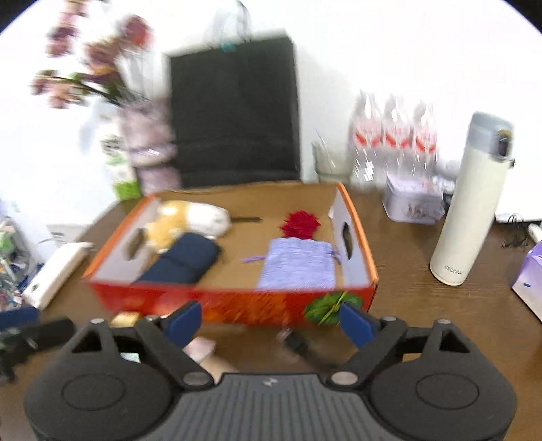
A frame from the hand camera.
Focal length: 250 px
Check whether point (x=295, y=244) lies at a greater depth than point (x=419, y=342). yep
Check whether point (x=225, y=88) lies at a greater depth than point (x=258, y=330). yep
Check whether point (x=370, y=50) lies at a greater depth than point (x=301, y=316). yep
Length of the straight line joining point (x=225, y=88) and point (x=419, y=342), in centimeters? 46.4 centimetres
